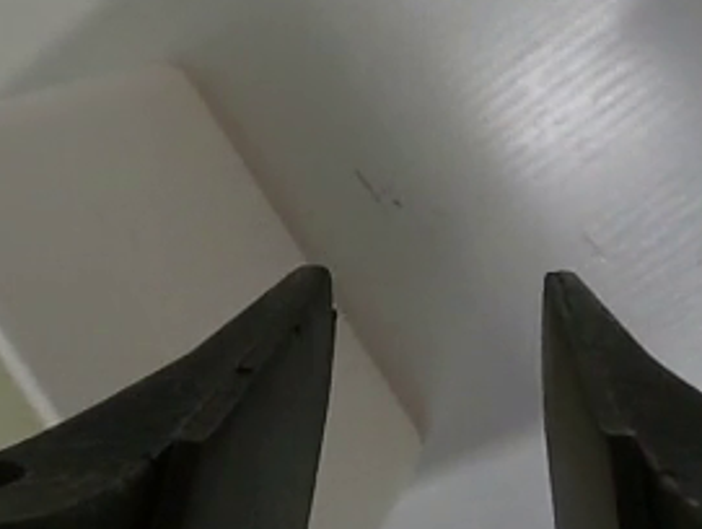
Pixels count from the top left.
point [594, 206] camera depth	21.9 centimeters
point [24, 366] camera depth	18.5 centimeters
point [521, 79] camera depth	21.5 centimeters
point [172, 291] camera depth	22.0 centimeters
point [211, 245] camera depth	23.7 centimeters
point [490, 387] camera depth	25.4 centimeters
